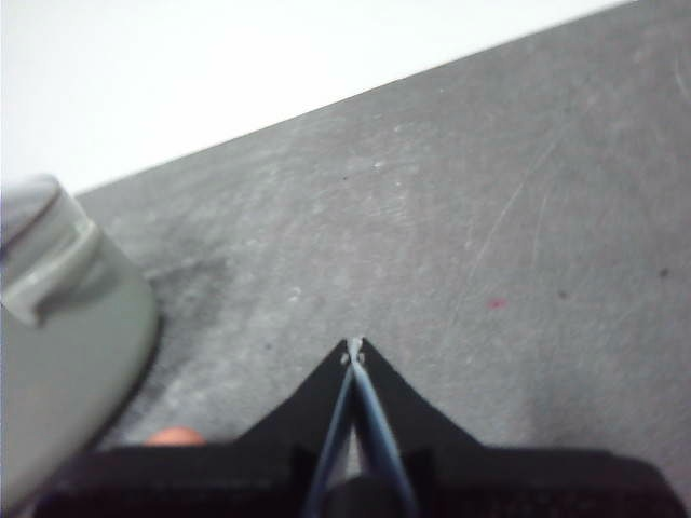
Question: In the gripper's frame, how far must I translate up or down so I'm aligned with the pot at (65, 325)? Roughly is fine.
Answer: Move 7 centimeters down.

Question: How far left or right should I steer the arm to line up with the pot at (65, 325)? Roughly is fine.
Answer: Estimate: 17 centimeters to the left.

